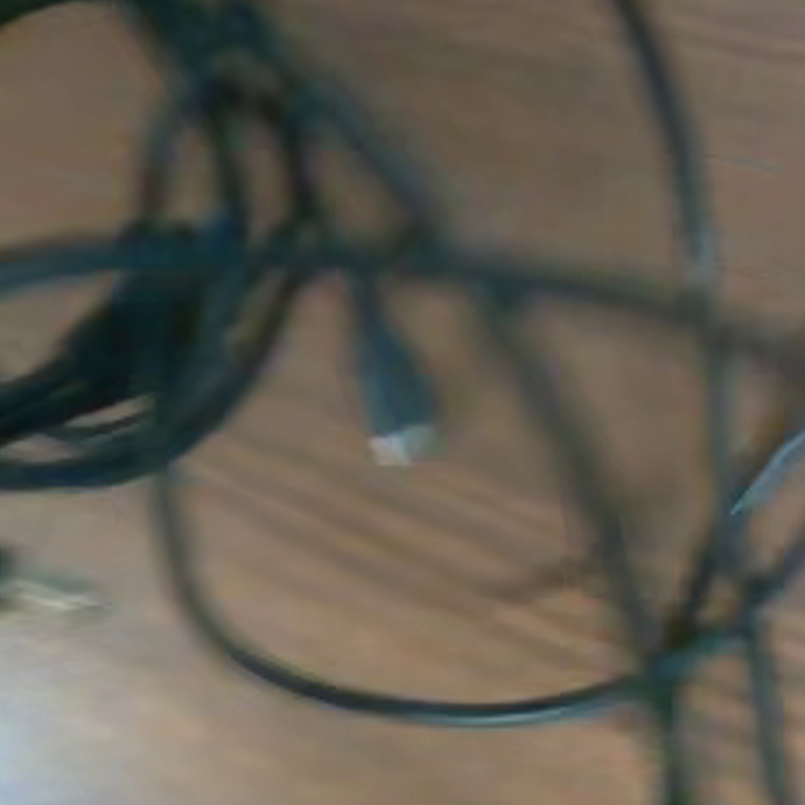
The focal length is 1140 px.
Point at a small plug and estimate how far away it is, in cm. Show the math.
Pixel: (393, 383)
Opposite edges: (377, 293), (411, 464)
Size in pixels = √((411 - 377)² + (464 - 293)²) = 174 px
Real size ≈ 5.5 cm
Depth = focal length · real size / size in pixels = 1140 · 5.5 / 174 = 36.0 cm
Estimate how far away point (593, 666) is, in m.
0.311
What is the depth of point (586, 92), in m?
0.335
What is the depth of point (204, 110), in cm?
38.2
